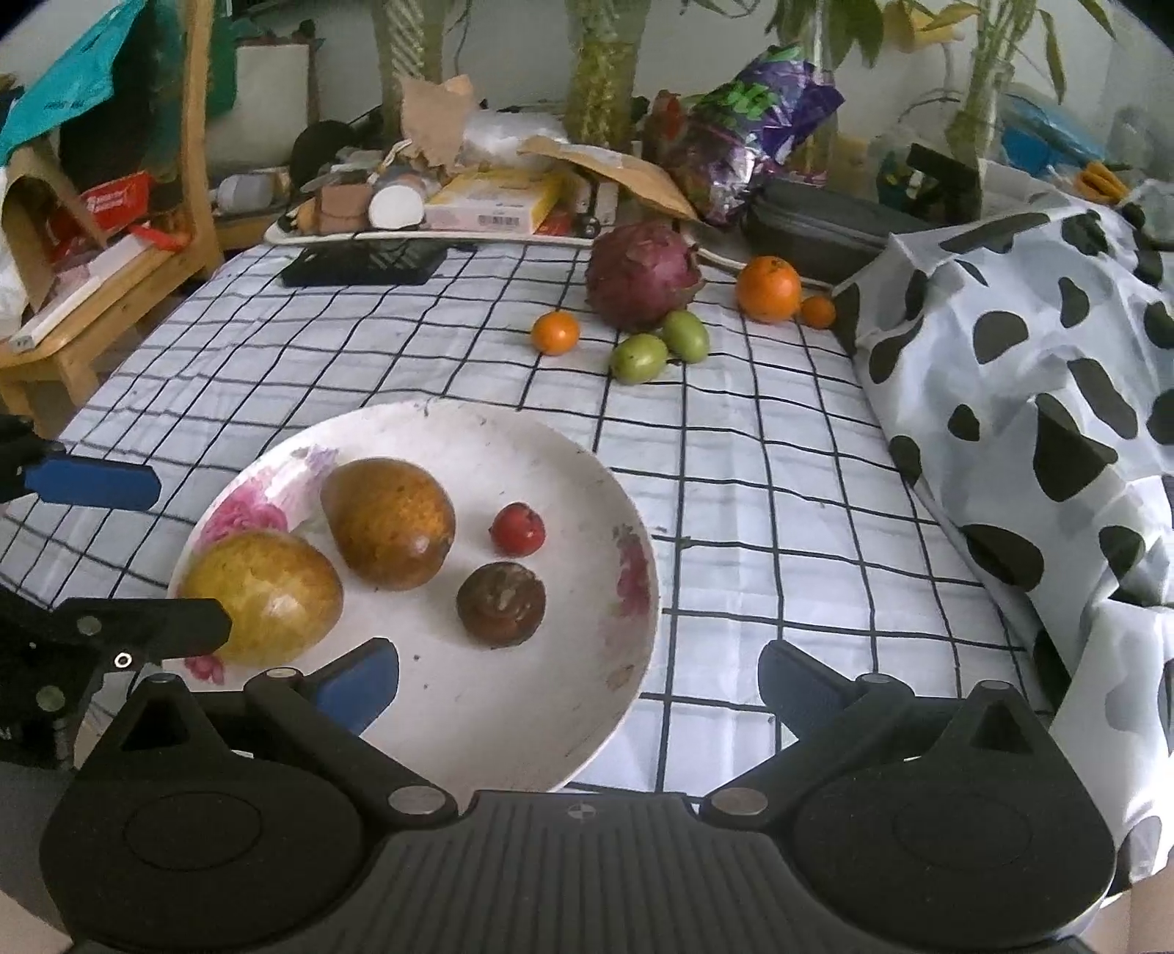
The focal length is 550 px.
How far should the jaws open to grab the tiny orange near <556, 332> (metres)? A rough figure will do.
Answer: 0.03 m
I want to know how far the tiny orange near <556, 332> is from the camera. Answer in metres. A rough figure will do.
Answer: 0.33 m
